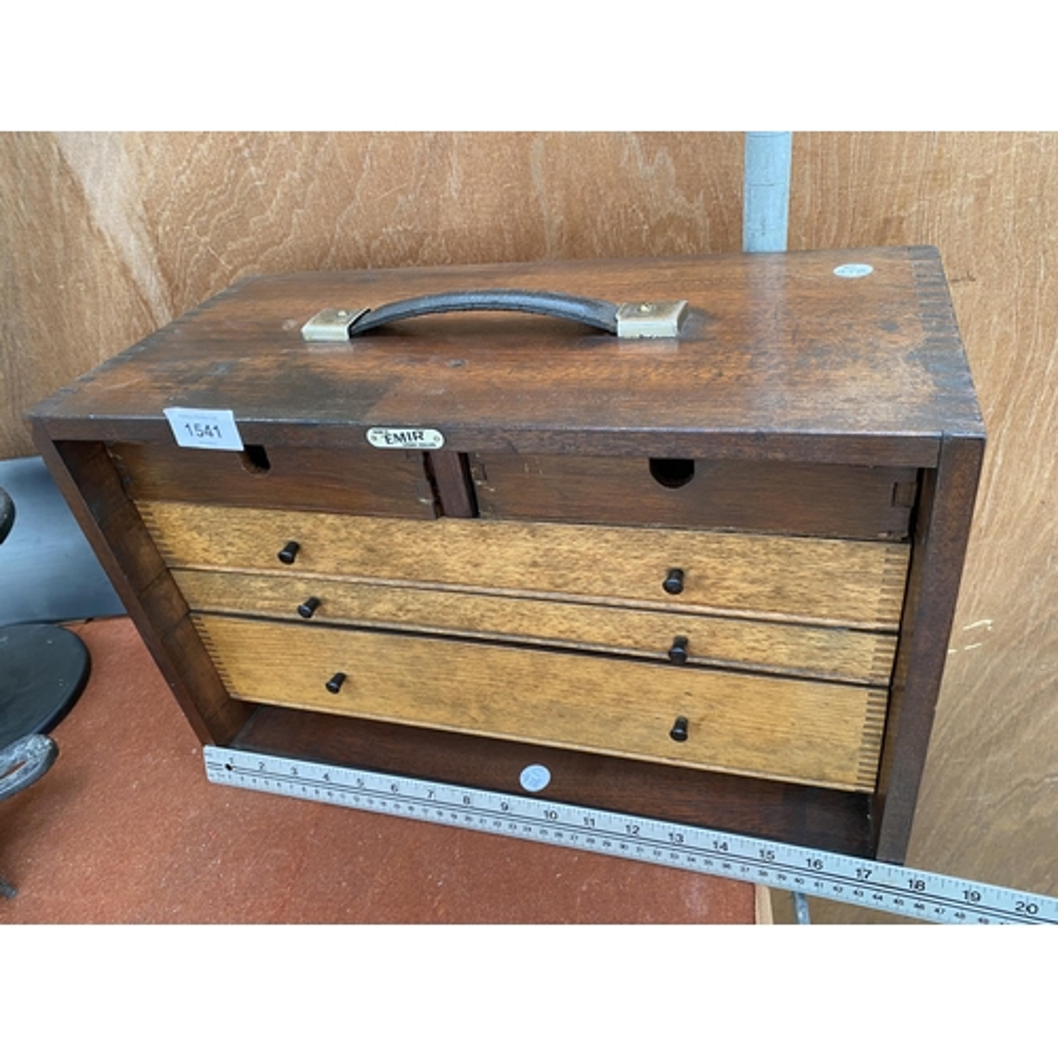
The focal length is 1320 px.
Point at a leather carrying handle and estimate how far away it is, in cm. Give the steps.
Position in the image: (513, 303)
Edges: (301, 329), (686, 307)
Size in the image = √((686 − 301)² + (329 − 307)²) = 386 px
Physical size ≈ 19.5 cm
Distance from the camera = focal length × physical size ÷ size in the image = 1320 × 19.5 ÷ 386 = 66.7 cm
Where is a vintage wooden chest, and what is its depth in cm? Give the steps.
Position in the image: (555, 527)
Edges: (56, 477), (961, 561)
Size in the image = √((961 − 56)² + (561 − 477)²) = 909 px
Physical size ≈ 46.9 cm
Distance from the camera = focal length × physical size ÷ size in the image = 1320 × 46.9 ÷ 909 = 68.1 cm
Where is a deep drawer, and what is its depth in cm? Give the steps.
Position in the image: (553, 561)
Edges: (147, 523), (902, 587)
Size in the image = √((902 − 147)² + (587 − 523)²) = 758 px
Physical size ≈ 38.4 cm
Distance from the camera = focal length × physical size ÷ size in the image = 1320 × 38.4 ÷ 758 = 66.9 cm
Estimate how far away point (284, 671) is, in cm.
79.7
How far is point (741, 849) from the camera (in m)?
0.72
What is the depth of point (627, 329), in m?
0.67
